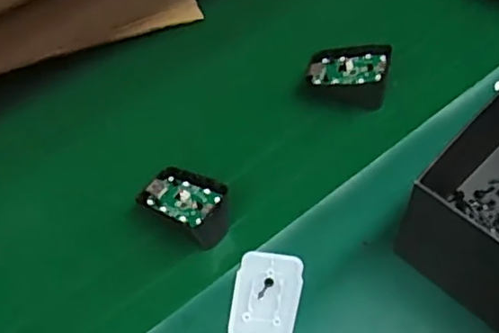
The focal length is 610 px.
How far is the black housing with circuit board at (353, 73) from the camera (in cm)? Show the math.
Opposite edges: (304, 77), (387, 77)
True size ≈ 6.9 cm
Size in the image = 387 - 304 = 83 px
Distance from the camera = focal length * true size / size in the image = 610 * 6.9 / 83 = 50.7 cm
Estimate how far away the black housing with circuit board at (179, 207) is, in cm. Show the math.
Opposite edges: (152, 179), (228, 230)
True size ≈ 6.7 cm
Size in the image = sqrt((228 - 152)^2 + (230 - 179)^2) = 92 px
Distance from the camera = focal length * true size / size in the image = 610 * 6.7 / 92 = 44.4 cm
